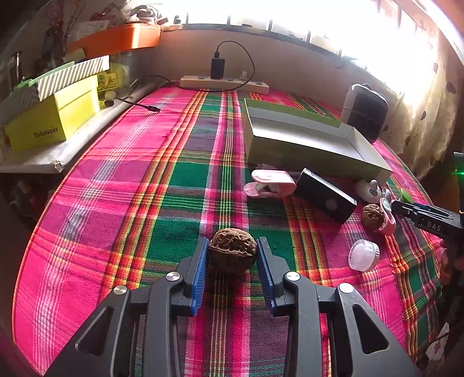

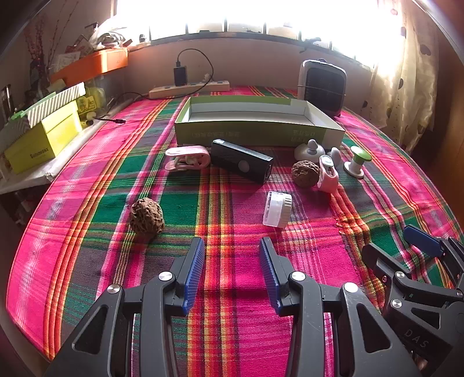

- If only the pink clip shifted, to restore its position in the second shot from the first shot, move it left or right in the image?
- Left.
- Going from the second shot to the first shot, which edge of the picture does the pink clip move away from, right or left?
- Left.
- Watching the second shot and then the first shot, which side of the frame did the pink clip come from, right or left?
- Left.
